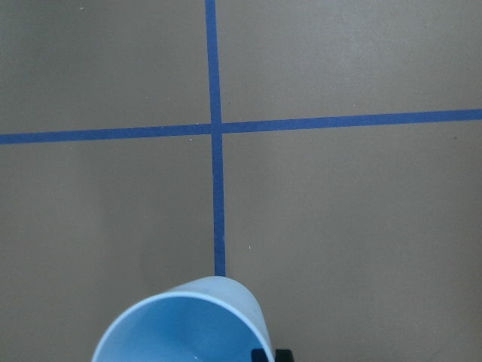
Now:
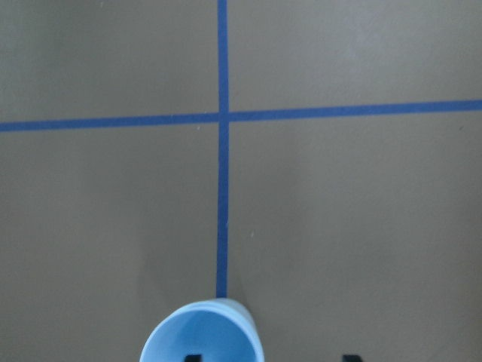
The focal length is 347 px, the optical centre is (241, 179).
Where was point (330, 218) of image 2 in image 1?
[325, 231]
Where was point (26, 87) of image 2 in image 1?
[6, 97]
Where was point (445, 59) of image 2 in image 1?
[439, 67]
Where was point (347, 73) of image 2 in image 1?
[341, 82]
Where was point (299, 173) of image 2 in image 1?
[294, 186]
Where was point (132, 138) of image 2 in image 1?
[122, 151]
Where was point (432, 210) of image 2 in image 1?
[425, 221]
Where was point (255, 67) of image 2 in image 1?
[248, 76]
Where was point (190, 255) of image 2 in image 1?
[186, 271]
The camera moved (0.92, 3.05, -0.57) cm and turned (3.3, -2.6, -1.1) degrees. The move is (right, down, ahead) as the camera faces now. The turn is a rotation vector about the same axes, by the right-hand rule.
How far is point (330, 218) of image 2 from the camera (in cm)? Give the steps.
Match in image 1: (325, 231)
Lens distortion: small
Corrected for the turn = (325, 231) rotated by (-3.3, 2.6, 1.1) degrees = (342, 254)
Shift in y = 254 - 218 = 36 px
Pixels from centre = 254 - 179 = 75 px
Depth = (focal length · move down - pixels from centre · move ahead) / shift = (347 · 3.05 - 75 · (-0.57)) / 36 = (1058.35 - (-42.75)) / 36 = 1101.1 / 36 = 30.6 cm
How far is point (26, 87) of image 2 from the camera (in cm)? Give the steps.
Match in image 1: (6, 97)
Lens distortion: small
Corrected for the turn = (6, 97) rotated by (-3.3, 2.6, 1.1) degrees = (32, 116)
Shift in y = 116 - 87 = 29 px
Pixels from centre = 116 - 179 = -63 px
Depth = (focal length · move down - pixels from centre · move ahead) / shift = (347 · 3.05 - (-63) · (-0.57)) / 29 = (1058.35 - 35.91) / 29 = 1022.44 / 29 = 35.3 cm
